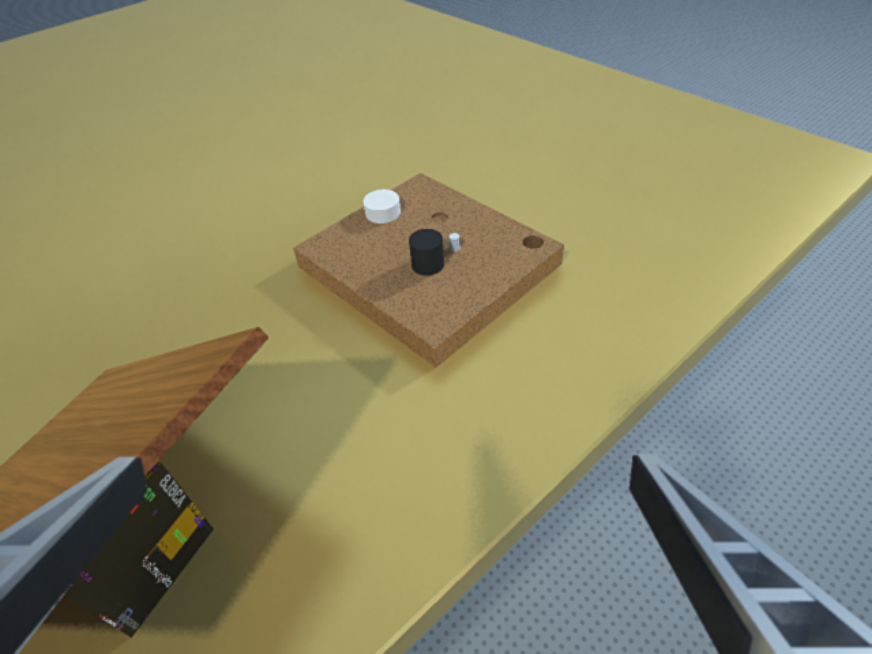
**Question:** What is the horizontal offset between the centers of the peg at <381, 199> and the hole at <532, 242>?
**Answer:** about 12.3 cm

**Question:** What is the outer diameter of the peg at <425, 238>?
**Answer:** about 2.4 cm

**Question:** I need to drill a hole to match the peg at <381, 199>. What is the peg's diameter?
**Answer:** about 2.8 cm

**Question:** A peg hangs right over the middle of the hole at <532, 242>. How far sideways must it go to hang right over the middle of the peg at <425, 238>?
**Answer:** about 8.0 cm

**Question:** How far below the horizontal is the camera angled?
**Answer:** about 47 degrees

